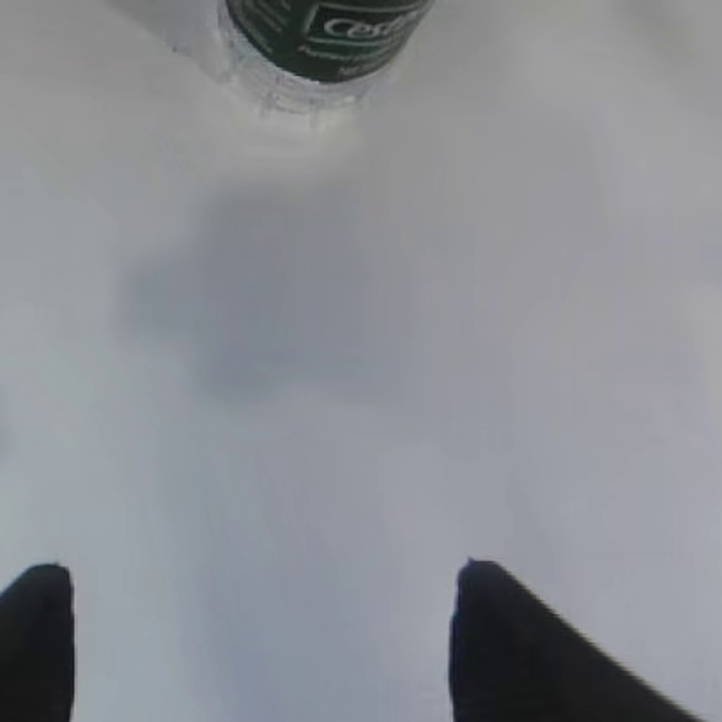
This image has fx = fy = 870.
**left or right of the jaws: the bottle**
right

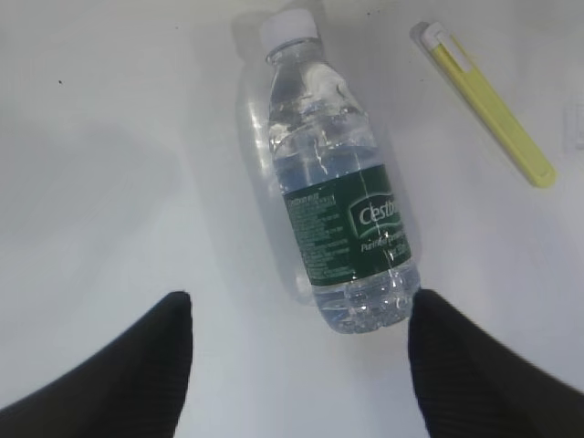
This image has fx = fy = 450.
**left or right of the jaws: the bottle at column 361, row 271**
right

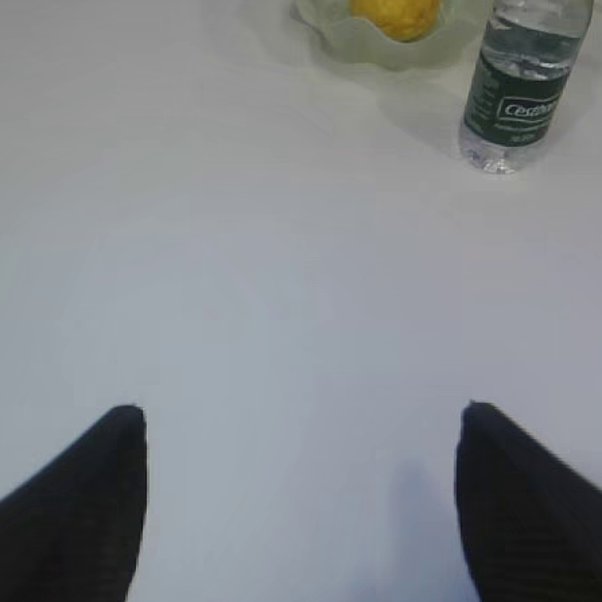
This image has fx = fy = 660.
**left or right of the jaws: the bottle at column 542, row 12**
right

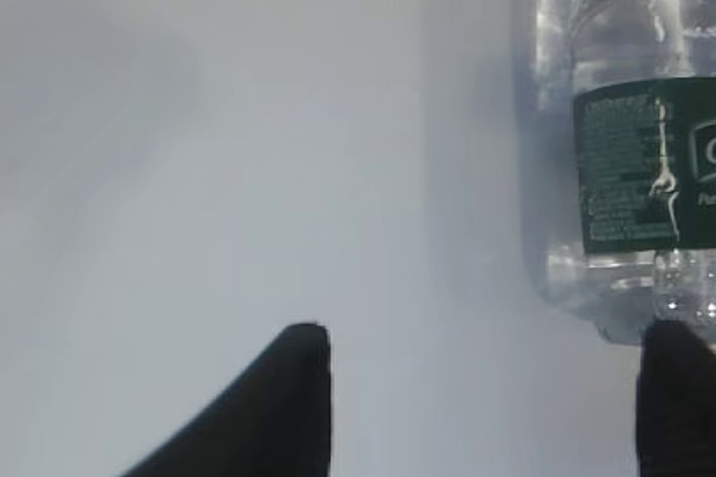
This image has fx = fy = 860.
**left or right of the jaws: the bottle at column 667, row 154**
right

